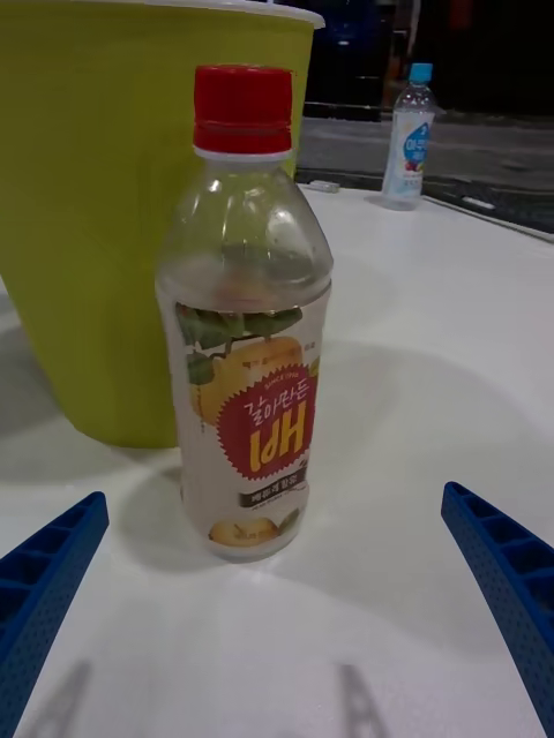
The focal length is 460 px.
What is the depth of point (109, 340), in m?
0.238
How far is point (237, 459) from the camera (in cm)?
18.7
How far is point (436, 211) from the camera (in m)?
0.759
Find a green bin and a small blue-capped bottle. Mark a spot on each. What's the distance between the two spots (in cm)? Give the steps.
Green bin: at (103, 219), depth ≈ 19.5 cm
Small blue-capped bottle: at (407, 136), depth ≈ 68.1 cm
Offset in the image plane ≈ 40.3 cm
Depth offset = 68.1 − 19.5 = 48.6 cm
Total distance = √(offset in the image plane² + depth offset²) = √(40.3² + 48.6²) = 63.1 cm
